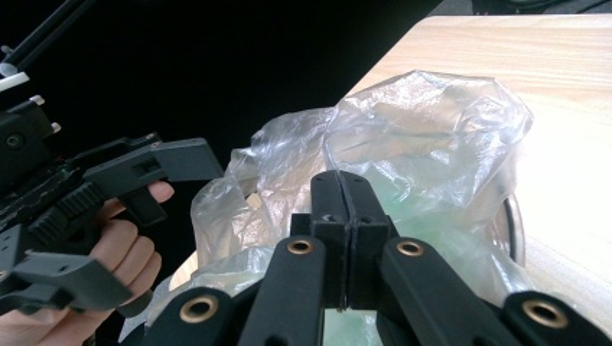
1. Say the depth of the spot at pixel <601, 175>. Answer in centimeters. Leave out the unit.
24.4
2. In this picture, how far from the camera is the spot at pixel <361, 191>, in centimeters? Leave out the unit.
9.3
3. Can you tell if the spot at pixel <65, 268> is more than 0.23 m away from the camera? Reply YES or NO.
NO.
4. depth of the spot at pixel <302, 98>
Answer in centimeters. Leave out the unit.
108.1
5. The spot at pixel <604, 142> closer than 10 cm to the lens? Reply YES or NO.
NO.
